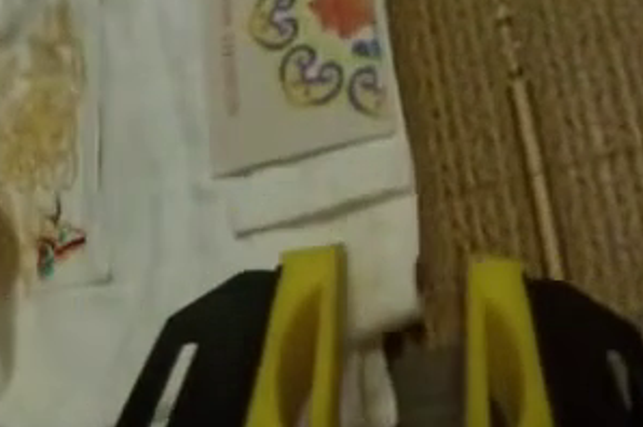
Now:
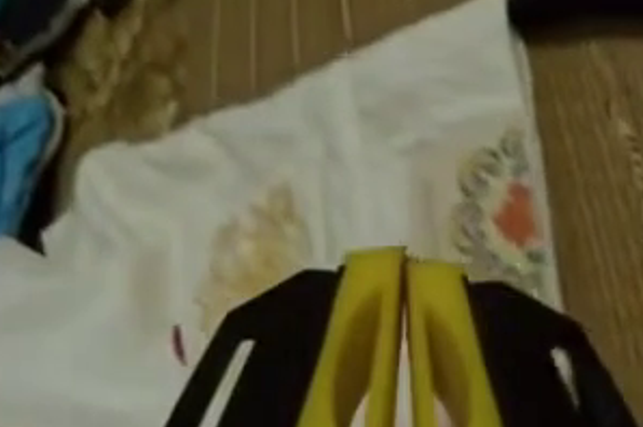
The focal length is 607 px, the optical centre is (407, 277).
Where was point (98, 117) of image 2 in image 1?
out of view
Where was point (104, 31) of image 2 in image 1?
out of view
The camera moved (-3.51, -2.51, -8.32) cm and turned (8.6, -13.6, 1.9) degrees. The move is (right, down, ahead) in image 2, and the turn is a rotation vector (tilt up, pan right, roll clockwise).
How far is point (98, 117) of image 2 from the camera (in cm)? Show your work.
Same point in image 1: out of view, so can't triangulate
Depth ≈ 73.8 cm
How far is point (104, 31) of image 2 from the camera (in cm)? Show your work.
Same point in image 1: out of view, so can't triangulate
Depth ≈ 80.1 cm
